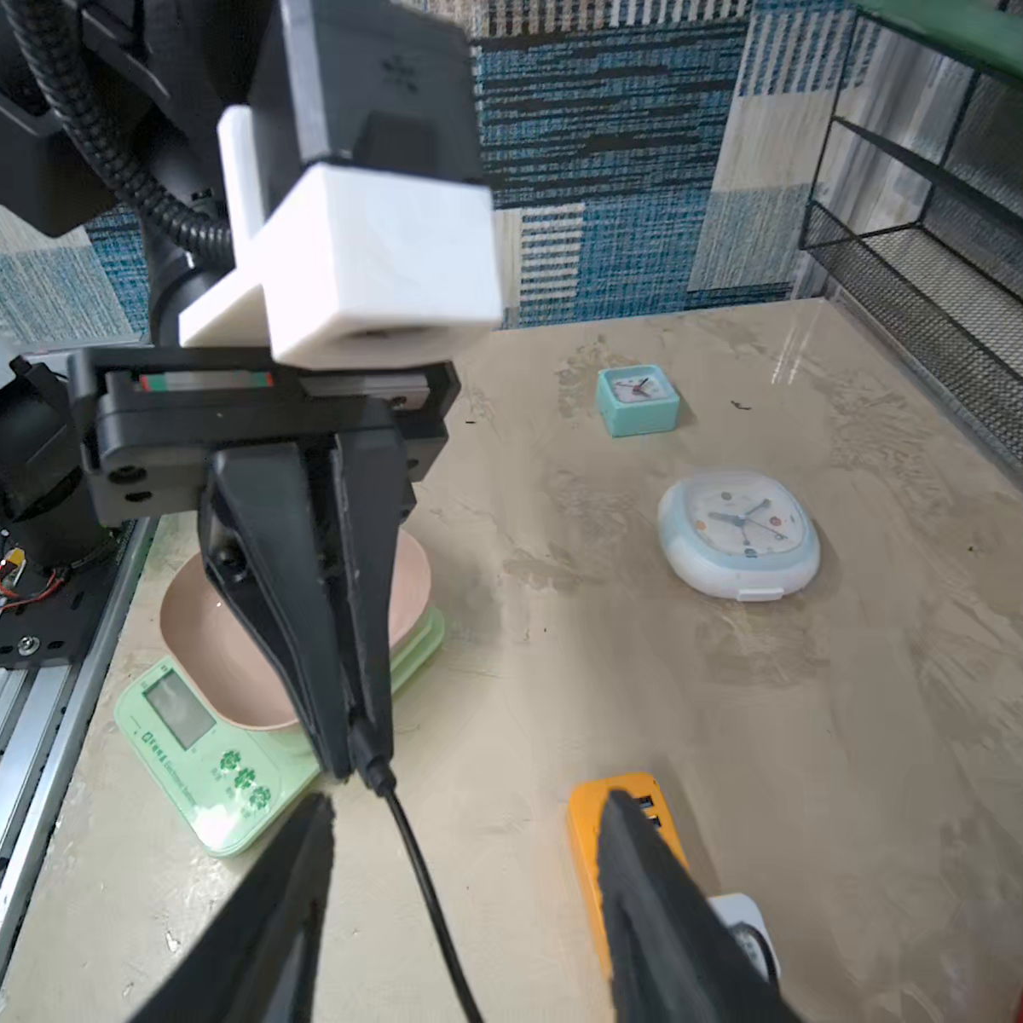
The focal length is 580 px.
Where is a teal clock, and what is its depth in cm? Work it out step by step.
Pixel: (638, 399)
Endpoints: (597, 404), (677, 395)
Size in pixels = √((677 − 597)² + (404 − 395)²) = 81 px
Physical size ≈ 7.2 cm
Distance = focal length × physical size ÷ size in pixels = 580 × 7.2 ÷ 81 = 51.6 cm
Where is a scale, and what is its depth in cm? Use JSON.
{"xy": [228, 772], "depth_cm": 33.0}
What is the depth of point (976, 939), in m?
0.281
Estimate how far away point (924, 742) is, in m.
0.342
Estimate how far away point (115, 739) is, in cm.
36.9
